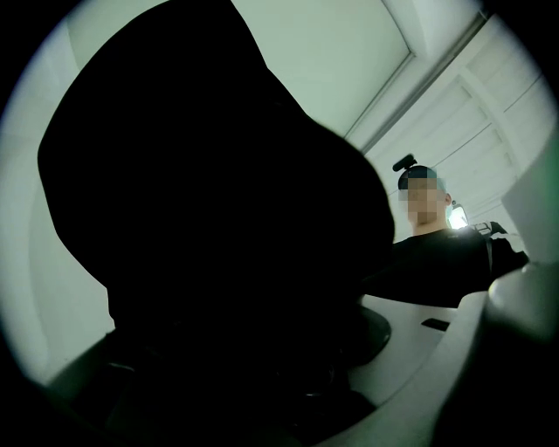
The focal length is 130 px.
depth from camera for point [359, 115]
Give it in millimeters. Estimated at 958 mm.
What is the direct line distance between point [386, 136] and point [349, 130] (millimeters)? About 390 mm apart.
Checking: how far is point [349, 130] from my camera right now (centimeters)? Depth: 114.5 cm.
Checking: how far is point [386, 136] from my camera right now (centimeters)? Depth: 98.1 cm.
